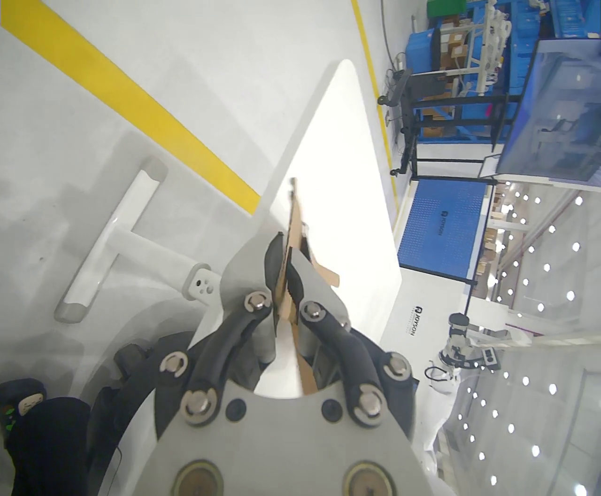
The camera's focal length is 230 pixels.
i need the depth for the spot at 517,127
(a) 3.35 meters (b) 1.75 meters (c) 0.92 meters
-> b
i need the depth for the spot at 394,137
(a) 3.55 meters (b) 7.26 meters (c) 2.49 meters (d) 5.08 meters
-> c
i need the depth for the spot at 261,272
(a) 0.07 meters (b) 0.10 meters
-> b
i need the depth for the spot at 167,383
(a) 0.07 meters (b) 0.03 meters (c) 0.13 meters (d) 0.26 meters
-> a
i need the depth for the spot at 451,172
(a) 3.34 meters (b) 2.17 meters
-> a
